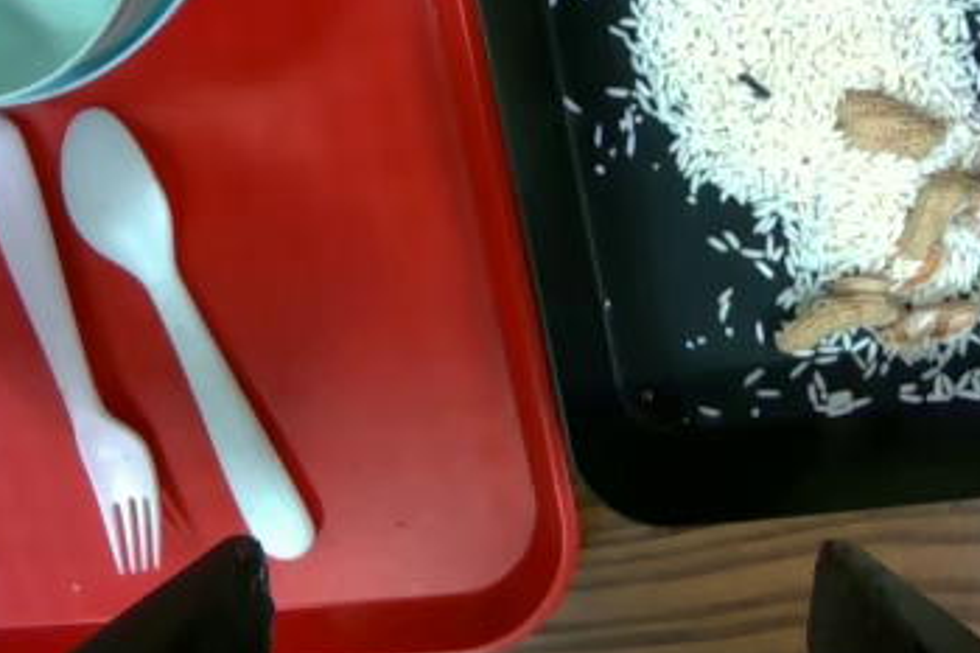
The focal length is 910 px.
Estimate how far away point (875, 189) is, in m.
0.243
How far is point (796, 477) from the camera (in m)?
0.249
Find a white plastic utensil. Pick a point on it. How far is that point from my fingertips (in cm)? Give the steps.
Where the fingertips would meet: pixel (535, 581), depth: about 9.5 cm
White plastic utensil: pixel (113, 191), depth: about 28.1 cm
Forward = object depth - fingertip depth = 28.1 - 9.5 = 18.6 cm
Right of the fingertips: about -13.1 cm
Down from the fingertips: about -5.2 cm
Total distance = sqrt(forward^2 + right^2 + down^2) = sqrt(18.6^2 + (-13.1)^2 + (-5.2)^2) = 23.3 cm
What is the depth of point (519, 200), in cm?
23.3
